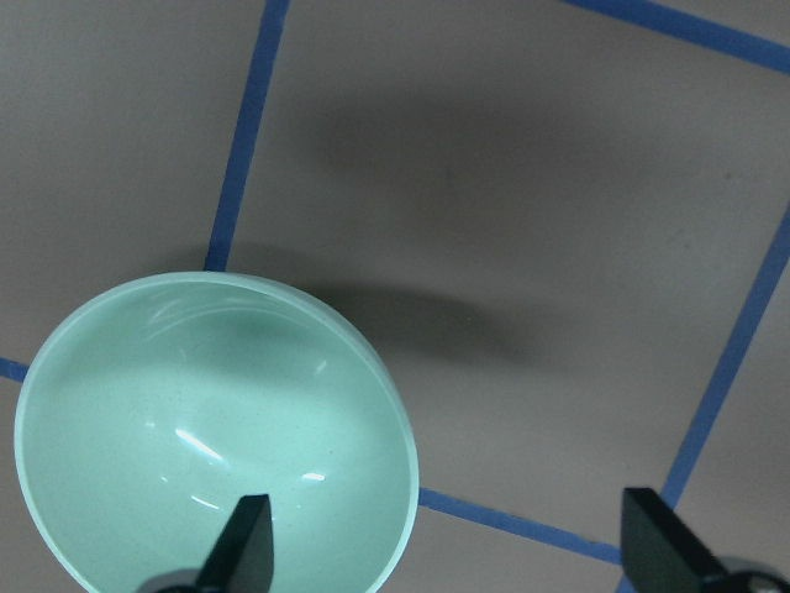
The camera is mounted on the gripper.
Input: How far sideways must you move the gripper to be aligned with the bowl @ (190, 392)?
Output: left: 4.2 in
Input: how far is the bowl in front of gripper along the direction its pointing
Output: 3.9 in
